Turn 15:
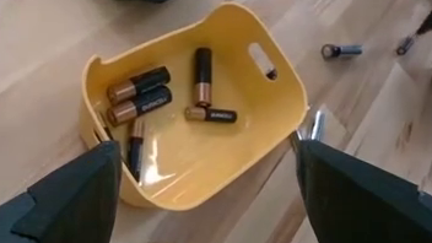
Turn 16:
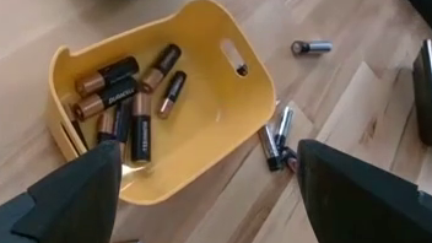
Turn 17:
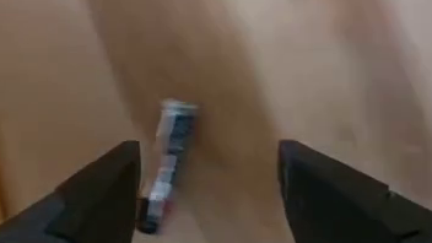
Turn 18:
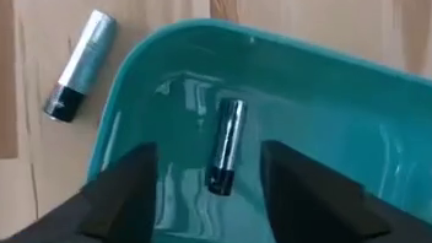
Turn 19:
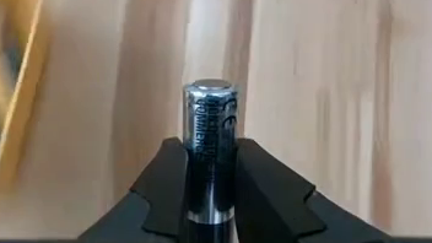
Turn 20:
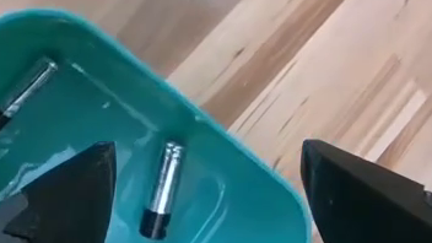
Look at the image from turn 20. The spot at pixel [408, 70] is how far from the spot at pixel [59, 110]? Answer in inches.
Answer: 8.2 inches
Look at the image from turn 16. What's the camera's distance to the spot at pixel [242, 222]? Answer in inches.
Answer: 12.8 inches
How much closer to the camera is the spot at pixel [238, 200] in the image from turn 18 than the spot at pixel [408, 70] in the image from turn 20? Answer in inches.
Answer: 2.4 inches
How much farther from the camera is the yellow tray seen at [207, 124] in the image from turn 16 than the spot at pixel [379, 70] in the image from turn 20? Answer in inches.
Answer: 3.1 inches
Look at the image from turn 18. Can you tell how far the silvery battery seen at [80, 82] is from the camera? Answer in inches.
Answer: 6.5 inches
